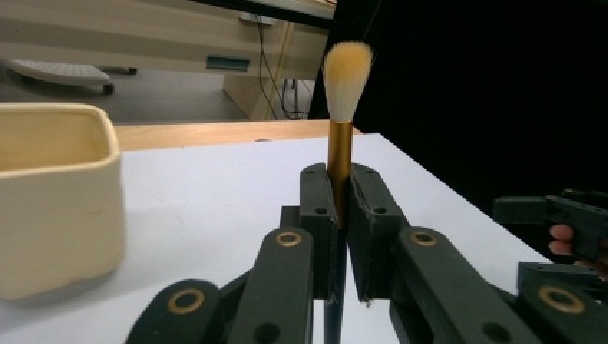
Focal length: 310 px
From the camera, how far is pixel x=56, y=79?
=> 1.441 metres.
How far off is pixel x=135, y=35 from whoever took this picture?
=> 1.190 metres.
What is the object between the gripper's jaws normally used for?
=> It is normally used for applying something like paint or makeup with its soft bristles.
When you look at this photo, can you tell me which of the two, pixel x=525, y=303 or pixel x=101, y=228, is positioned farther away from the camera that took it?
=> Pixel x=101, y=228.
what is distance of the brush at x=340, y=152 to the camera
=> 0.098 metres.
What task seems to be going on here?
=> A gripper is holding a brush upright above a white surface, perhaps to move it or put it in the container.
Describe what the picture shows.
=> A dark gripper holds a brush with pale bristles and a gold-coloured collar over a white surface, with a cream container on the left and part of another dark device near a person's fingers on the right.
